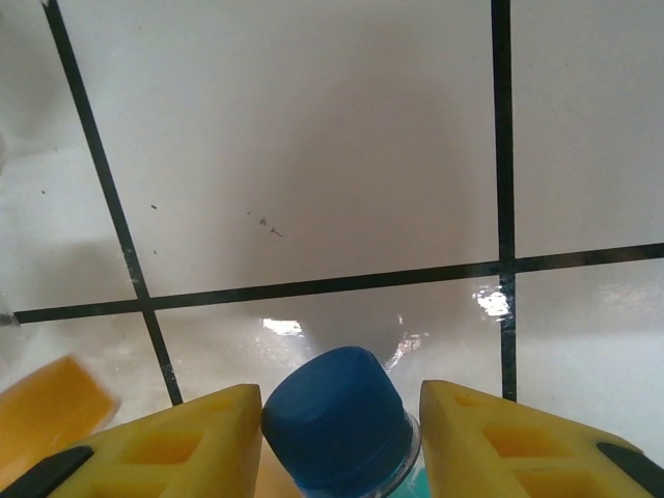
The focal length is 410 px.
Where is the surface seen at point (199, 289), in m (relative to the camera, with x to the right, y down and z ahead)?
(-0.037, 0.010, 0.114)

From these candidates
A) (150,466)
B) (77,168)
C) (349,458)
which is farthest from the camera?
(77,168)

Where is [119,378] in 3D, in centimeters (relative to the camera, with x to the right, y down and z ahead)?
(-6.6, 3.9, 12.7)

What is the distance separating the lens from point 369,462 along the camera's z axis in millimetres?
85

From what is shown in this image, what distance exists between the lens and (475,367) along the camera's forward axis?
11.4cm

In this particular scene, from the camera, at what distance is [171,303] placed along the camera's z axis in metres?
0.117

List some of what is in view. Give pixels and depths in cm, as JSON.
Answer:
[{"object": "round blue cap", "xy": [334, 410], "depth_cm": 8.7}, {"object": "white tiled table", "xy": [310, 156], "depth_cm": 9.9}]

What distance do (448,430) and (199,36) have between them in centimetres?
9.8

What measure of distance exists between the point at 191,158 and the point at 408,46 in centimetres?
5.8

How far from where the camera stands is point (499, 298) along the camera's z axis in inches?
4.21

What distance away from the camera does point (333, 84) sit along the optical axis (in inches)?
3.69

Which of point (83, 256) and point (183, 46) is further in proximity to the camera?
point (83, 256)

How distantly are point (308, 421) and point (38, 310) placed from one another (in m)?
0.092

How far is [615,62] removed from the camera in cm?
8.7

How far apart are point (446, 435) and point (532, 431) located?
1.4 centimetres

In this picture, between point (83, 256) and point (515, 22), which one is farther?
point (83, 256)

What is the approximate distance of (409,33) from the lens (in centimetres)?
8.9

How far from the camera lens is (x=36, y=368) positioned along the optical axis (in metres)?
0.129
